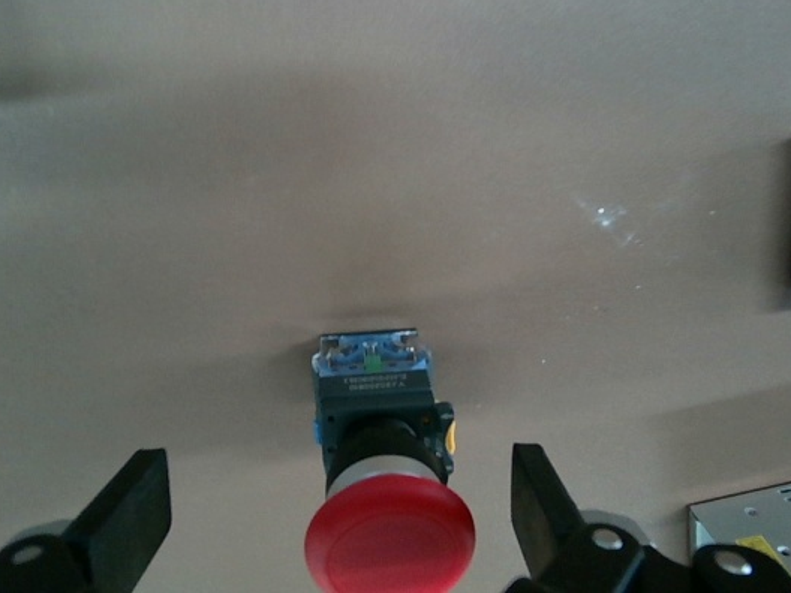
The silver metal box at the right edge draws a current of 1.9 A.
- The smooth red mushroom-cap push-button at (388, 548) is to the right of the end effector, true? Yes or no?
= Yes.
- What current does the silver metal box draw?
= 1.9 A
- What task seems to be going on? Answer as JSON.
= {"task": "gripper positioned to grasp a push-button switch"}
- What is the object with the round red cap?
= It is a mushroom-head push-button switch.
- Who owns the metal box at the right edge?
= Can't tell from the photo.
